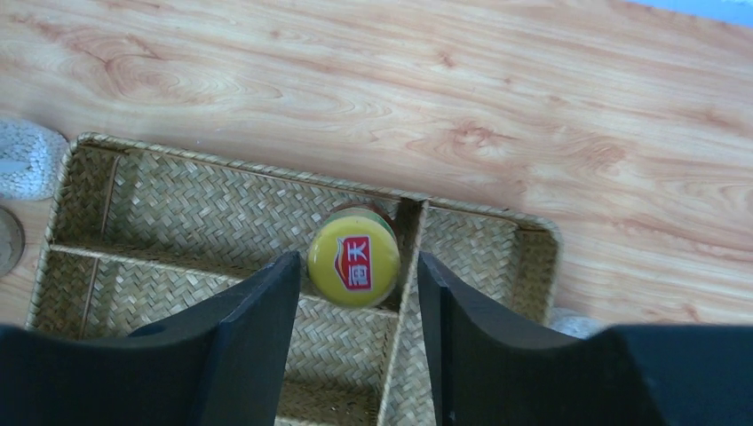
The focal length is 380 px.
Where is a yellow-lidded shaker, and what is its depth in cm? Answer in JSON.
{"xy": [353, 253], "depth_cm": 13.2}
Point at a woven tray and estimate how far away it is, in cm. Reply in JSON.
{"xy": [173, 217], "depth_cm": 31.7}
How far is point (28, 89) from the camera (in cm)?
31.7
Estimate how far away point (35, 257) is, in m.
0.314
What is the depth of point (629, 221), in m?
0.333
